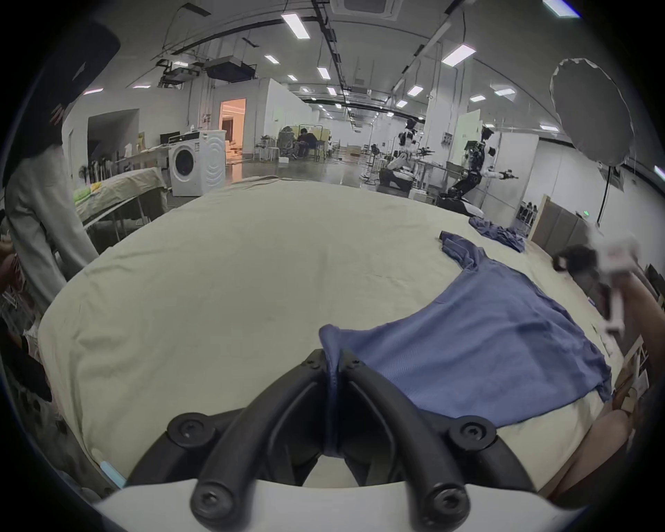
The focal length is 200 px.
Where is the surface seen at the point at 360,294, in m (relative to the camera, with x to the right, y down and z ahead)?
(0.041, 0.041, 0.287)

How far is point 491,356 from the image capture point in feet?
0.593

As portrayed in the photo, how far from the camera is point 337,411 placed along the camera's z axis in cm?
8.5

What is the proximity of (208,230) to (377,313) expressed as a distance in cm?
40.9

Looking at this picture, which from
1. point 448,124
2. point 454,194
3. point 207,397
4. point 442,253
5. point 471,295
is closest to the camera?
point 207,397

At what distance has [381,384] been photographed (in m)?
0.072

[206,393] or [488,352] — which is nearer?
[206,393]

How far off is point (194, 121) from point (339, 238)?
8.093m

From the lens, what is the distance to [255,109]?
16.407 ft

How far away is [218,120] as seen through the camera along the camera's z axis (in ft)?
16.662

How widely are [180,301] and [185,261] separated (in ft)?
0.353

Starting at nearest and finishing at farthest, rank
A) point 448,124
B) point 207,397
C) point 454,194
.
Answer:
point 207,397, point 454,194, point 448,124

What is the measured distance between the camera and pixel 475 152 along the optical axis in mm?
1923

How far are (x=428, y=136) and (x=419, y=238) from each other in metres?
6.297

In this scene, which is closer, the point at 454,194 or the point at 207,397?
the point at 207,397

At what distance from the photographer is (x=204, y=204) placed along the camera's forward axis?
0.555 metres

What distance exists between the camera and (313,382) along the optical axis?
8.0cm

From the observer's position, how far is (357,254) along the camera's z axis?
388mm

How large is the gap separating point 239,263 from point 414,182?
460.4cm

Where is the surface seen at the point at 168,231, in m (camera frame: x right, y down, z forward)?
(-0.413, -0.090, 0.379)

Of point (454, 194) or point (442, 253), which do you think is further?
point (454, 194)

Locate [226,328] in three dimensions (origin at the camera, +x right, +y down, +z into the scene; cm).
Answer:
(-12.4, 7.2, 20.3)

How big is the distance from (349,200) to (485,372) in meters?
0.694
